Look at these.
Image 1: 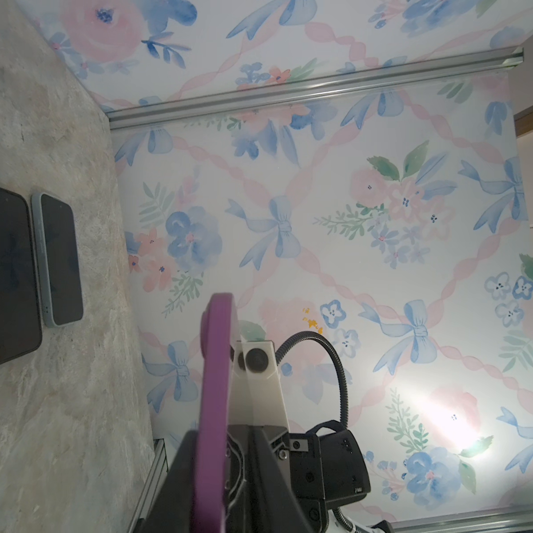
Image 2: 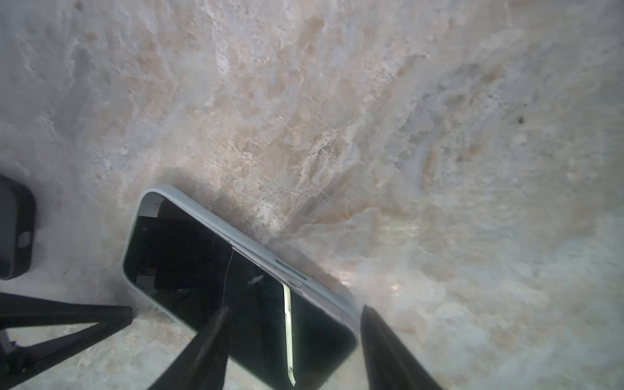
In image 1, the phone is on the left.
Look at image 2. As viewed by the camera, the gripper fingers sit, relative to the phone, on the right.
